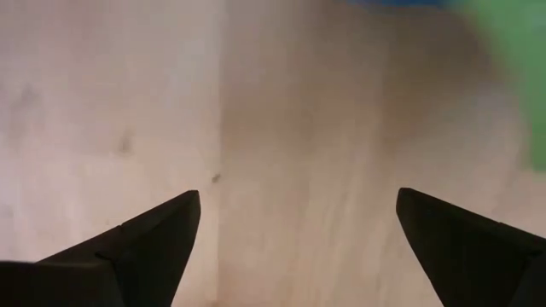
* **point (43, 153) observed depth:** 6 inches.
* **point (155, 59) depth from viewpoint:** 5 inches.
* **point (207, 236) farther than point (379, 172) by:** 1 inch.
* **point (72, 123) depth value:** 6 inches.
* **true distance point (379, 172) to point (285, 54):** 3 inches.
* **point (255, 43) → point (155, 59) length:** 2 inches.
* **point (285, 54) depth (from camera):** 5 inches.
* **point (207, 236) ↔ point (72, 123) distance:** 4 inches.
